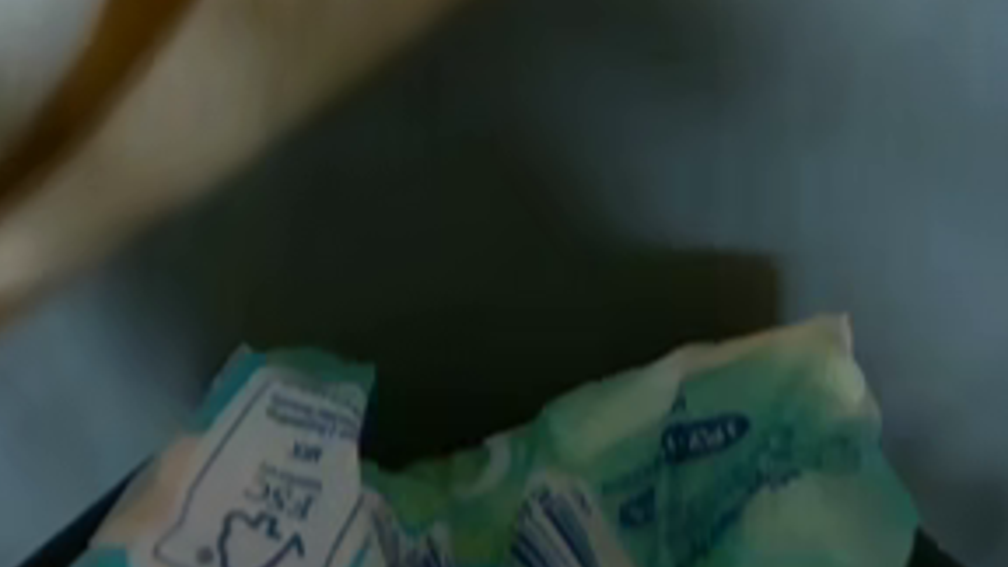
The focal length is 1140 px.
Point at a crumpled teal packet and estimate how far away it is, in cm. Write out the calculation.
Pixel: (491, 554)
Endpoints: (99, 530), (915, 530)
Size in the image = 915 − 99 = 816 px
Real size ≈ 5.2 cm
Depth = focal length × real size / size in the image = 1140 × 5.2 / 816 = 7.3 cm
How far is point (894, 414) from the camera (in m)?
0.100
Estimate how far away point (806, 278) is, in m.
0.096
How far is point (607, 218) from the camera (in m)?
0.094
